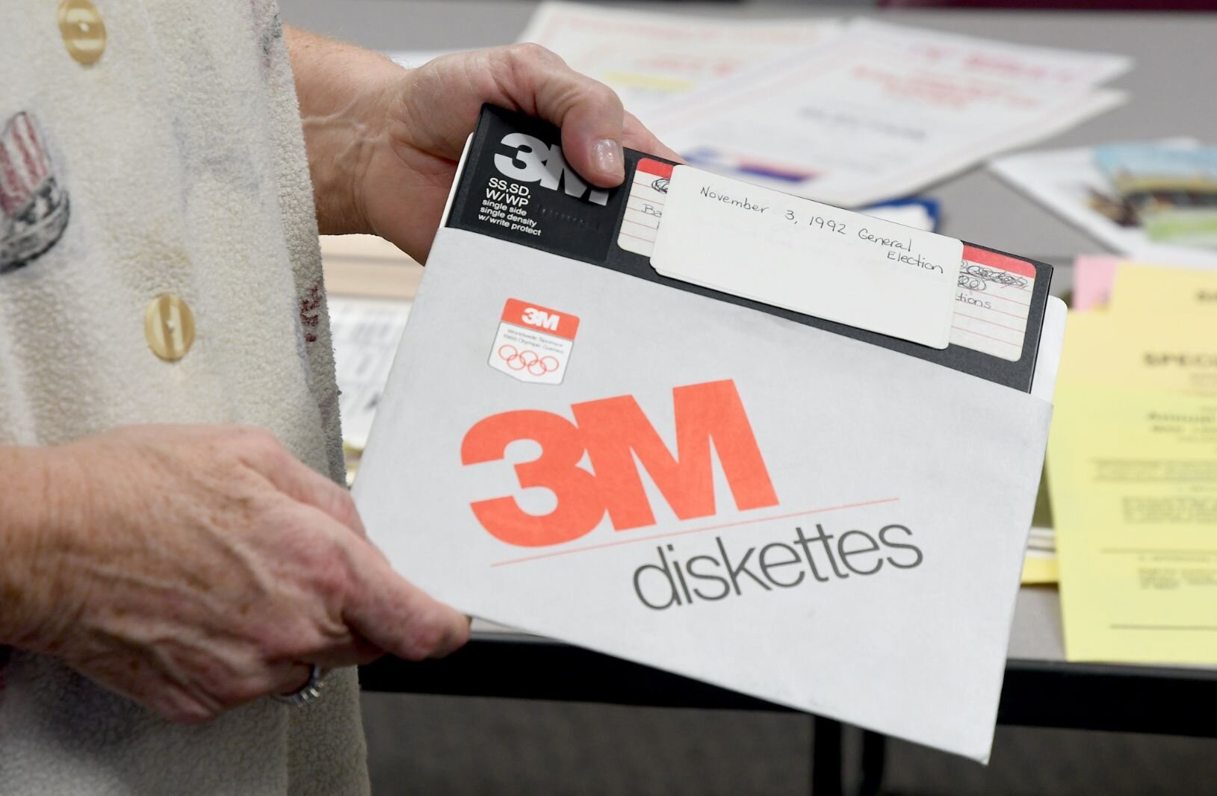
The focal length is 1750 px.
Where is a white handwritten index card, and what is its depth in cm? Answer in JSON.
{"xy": [807, 256], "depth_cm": 59.6}
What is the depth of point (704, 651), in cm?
54.4
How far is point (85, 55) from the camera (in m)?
0.529
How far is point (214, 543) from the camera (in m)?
0.508
